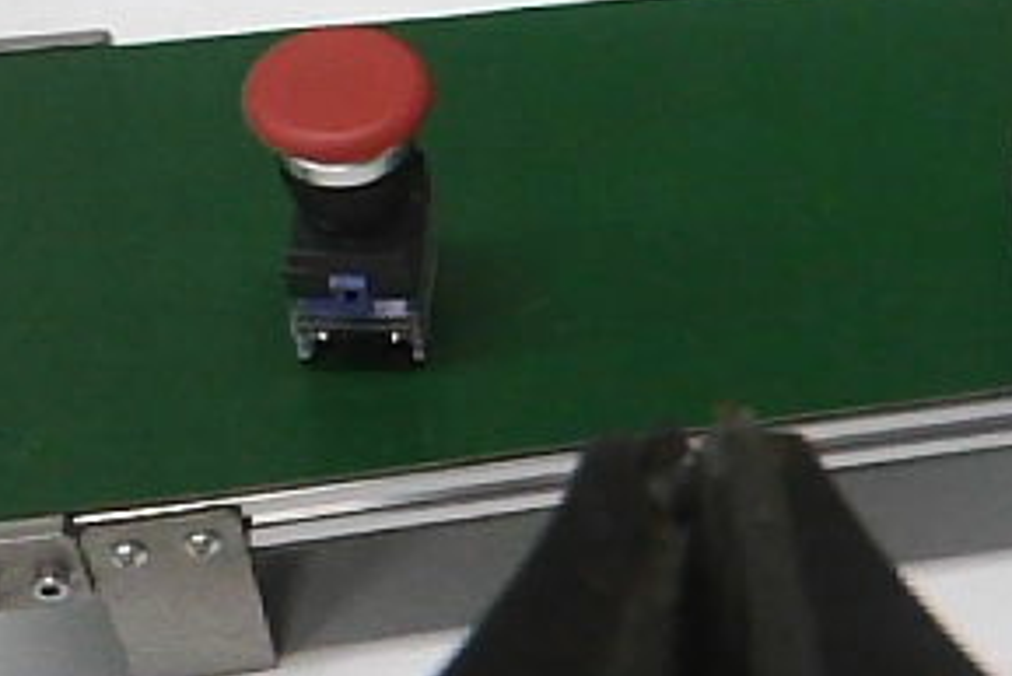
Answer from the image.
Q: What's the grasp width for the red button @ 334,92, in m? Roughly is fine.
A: 0.04
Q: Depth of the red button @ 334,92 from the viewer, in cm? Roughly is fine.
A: 36
